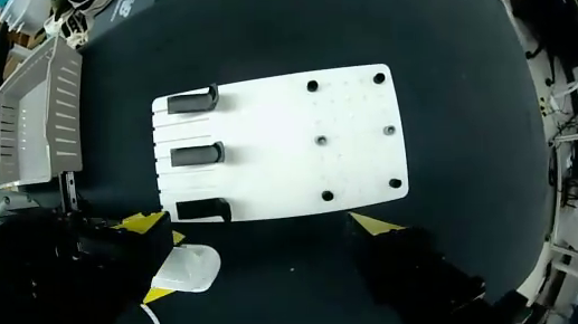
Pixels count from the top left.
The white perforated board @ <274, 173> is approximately 15.6 cm in width.
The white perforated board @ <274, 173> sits 25.4 cm from the camera.
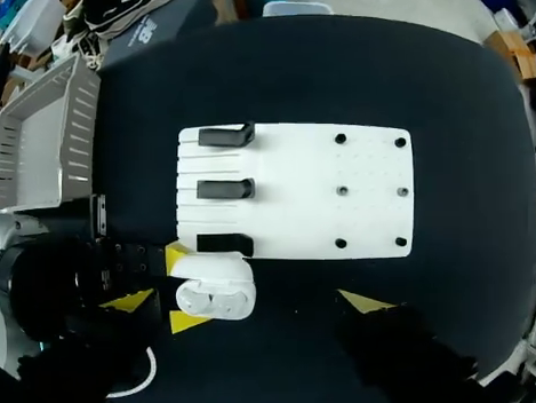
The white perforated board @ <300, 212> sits 27.4 cm from the camera.
